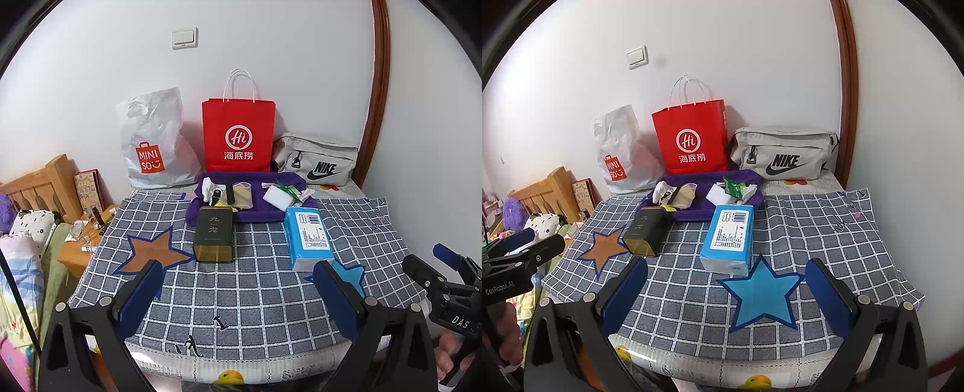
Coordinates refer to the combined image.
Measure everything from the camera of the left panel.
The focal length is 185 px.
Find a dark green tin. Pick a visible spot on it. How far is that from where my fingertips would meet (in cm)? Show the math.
Where the fingertips would meet: at (237, 257), depth ≈ 13.1 cm
Dark green tin: at (214, 233), depth ≈ 37.0 cm
Forward = object depth - fingertip depth = 37.0 - 13.1 = 23.9 cm
Right of the fingertips ≈ -4.8 cm
Down from the fingertips ≈ 1.4 cm
Total distance = √(forward² + right² + down²) = √(23.9² + (-4.8)² + 1.4²) = 24.4 cm
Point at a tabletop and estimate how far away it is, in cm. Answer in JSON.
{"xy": [241, 301], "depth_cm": 32.0}
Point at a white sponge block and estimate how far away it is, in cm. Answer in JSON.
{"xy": [276, 197], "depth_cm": 51.4}
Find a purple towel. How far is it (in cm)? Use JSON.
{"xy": [253, 215], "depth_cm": 46.8}
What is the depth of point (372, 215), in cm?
52.7
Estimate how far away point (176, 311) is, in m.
0.293
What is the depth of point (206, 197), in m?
0.508
